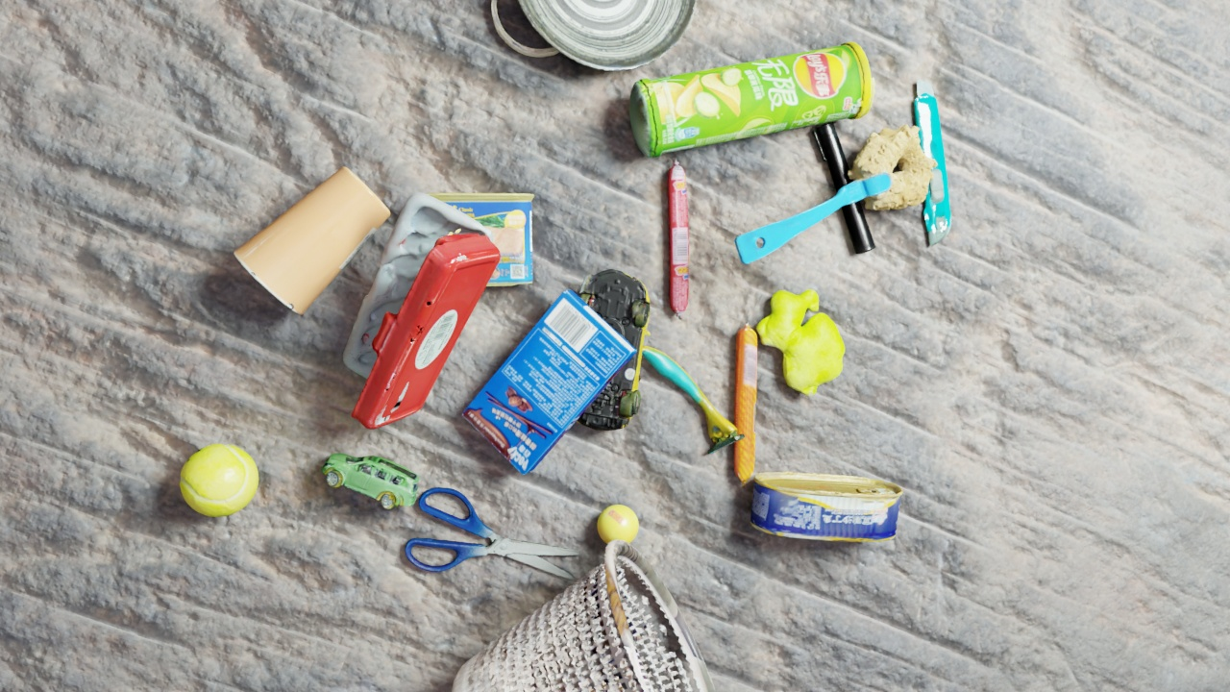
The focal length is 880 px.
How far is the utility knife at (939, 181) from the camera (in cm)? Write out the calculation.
Edge pixels: (922, 80), (940, 241)
True size parallel to the image plane: about 16.2 cm
Size in pixels = sqrt((940 - 922)^2 + (241 - 80)^2) = 162 px
Depth = focal length * true size / size in pixels = 880 * 16.2 / 162 = 88.0 cm
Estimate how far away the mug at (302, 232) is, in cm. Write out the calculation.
Edge pixels: (263, 287), (366, 184)
True size parallel to the image plane: about 12.9 cm
Size in pixels = sqrt((366 - 263)^2 + (287 - 184)^2) = 146 px
Depth = focal length * true size / size in pixels = 880 * 12.9 / 146 = 77.8 cm
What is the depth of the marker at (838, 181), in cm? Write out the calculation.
Edge pixels: (822, 124), (867, 251)
True size parallel to the image plane: about 13.3 cm
Size in pixels = sqrt((867 - 822)^2 + (251 - 124)^2) = 135 px
Depth = focal length * true size / size in pixels = 880 * 13.3 / 135 = 86.7 cm
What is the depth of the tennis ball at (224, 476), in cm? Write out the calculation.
Edge pixels: (179, 481), (259, 481)
True size parallel to the image plane: about 7.2 cm
Size in pixels = 259 - 179 = 80 px
Depth = focal length * true size / size in pixels = 880 * 7.2 / 80 = 79.2 cm
